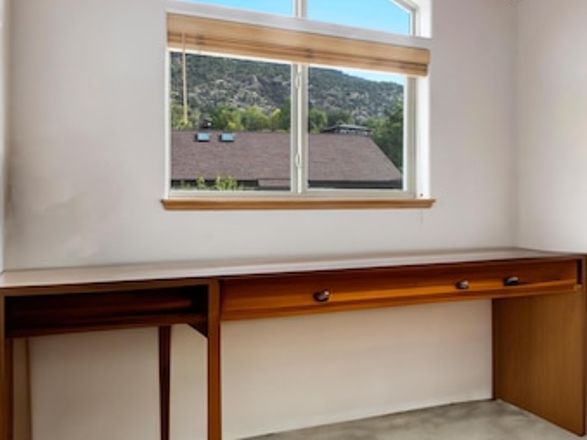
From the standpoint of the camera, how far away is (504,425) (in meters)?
2.50

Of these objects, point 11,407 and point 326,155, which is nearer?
point 11,407

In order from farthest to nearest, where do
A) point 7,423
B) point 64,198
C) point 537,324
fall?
point 537,324 > point 64,198 > point 7,423

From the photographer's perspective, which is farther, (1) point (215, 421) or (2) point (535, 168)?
(2) point (535, 168)

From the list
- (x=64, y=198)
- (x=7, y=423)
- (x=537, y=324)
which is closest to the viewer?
(x=7, y=423)

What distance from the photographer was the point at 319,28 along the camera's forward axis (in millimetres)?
2590

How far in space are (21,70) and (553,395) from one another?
2647 mm

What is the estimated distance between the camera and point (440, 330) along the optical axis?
2.80m

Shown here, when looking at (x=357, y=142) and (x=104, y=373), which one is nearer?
(x=104, y=373)

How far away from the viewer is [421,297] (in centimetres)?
215

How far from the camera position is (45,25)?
219 cm

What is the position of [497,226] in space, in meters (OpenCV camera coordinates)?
(1.10, 0.04, 2.91)

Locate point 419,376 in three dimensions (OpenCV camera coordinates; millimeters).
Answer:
(651, 806, 2747)

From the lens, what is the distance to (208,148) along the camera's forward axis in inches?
99.1

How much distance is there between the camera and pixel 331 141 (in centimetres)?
273

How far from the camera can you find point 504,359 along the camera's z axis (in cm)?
282

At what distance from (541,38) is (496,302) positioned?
53.6 inches

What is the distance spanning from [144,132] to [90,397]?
1.09 m

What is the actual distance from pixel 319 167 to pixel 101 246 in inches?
41.7

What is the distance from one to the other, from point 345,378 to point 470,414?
66cm

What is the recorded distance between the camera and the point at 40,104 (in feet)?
7.11

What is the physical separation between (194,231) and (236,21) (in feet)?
2.97

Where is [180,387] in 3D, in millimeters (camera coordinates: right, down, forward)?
(-477, 718, 2342)
